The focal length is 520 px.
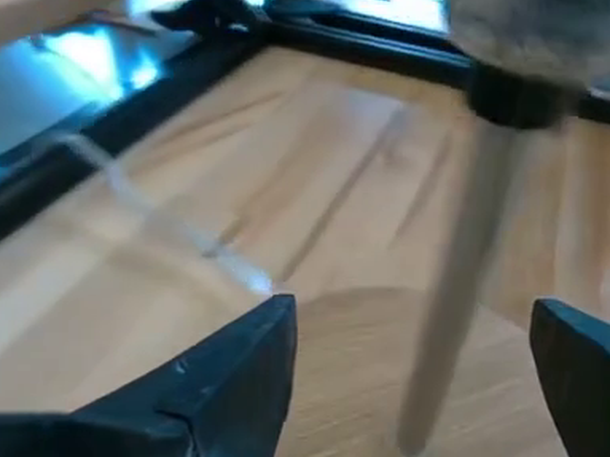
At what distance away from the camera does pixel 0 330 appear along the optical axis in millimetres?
243

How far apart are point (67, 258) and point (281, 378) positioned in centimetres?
21.8

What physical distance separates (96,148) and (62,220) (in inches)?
2.50

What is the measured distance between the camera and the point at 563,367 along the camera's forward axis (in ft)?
0.28

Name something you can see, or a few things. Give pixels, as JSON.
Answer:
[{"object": "post", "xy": [453, 312]}]

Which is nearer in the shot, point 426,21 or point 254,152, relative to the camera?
point 254,152

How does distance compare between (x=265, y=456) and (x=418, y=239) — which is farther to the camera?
(x=418, y=239)

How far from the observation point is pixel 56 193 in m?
0.32

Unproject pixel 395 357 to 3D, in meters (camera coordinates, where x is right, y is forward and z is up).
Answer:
(0.042, 0.231, -0.058)

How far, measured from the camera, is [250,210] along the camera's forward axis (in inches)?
12.15

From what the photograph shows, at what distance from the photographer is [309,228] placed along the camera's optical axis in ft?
0.98

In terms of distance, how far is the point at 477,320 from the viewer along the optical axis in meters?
0.25

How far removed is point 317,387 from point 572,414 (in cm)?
14.8

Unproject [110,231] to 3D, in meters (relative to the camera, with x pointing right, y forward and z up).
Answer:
(-0.106, 0.294, -0.002)

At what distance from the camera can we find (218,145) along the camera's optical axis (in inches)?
14.29

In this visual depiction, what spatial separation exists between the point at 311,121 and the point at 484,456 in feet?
0.87

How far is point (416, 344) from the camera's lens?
0.775 feet

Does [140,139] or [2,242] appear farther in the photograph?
[140,139]
